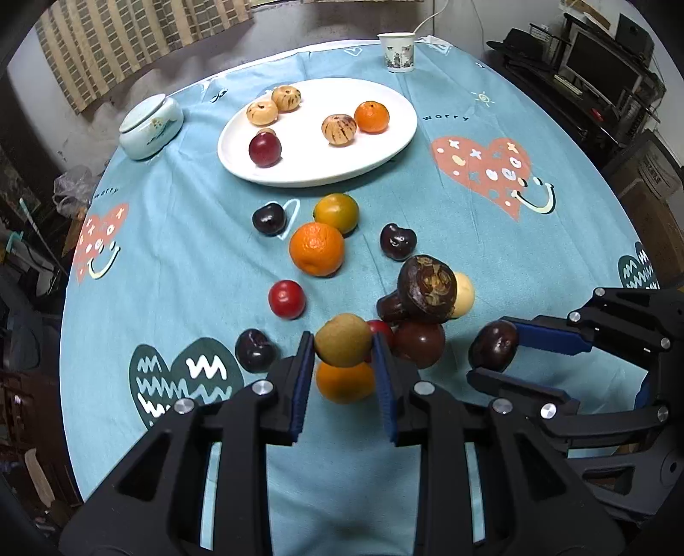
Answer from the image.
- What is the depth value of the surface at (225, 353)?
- 204 mm
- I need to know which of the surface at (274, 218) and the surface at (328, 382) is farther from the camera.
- the surface at (274, 218)
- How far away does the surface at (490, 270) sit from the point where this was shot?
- 220 mm
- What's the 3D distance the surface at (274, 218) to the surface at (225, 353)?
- 131 mm
